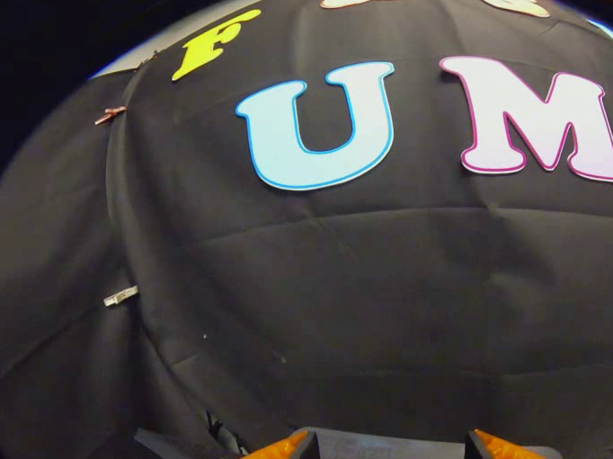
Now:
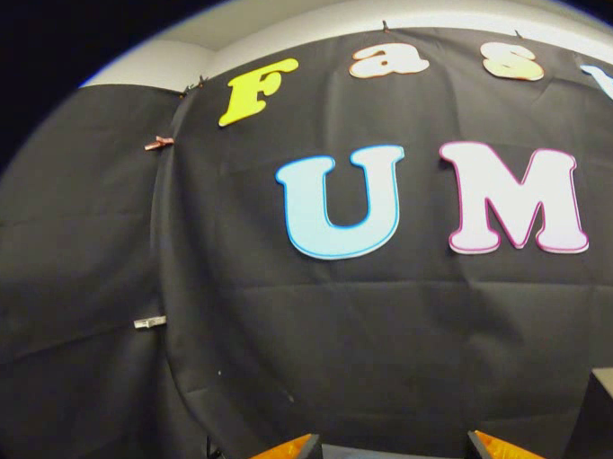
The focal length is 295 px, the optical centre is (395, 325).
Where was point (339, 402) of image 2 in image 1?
[339, 360]
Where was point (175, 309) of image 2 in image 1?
[145, 276]
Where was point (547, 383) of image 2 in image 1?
[579, 332]
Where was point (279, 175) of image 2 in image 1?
[240, 108]
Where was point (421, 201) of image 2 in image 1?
[419, 118]
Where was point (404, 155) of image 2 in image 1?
[394, 70]
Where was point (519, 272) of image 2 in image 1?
[549, 200]
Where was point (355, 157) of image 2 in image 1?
[332, 77]
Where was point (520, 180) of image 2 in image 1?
[544, 99]
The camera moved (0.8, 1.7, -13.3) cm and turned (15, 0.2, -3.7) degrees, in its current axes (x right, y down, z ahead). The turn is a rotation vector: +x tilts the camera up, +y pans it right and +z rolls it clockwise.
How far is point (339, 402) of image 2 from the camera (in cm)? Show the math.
Same point in image 1: (339, 360)
Lens distortion: too large to triangulate
Depth ≈ 74.5 cm
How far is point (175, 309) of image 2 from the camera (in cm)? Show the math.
Same point in image 1: (145, 276)
Lens distortion: too large to triangulate
Depth ≈ 74.0 cm
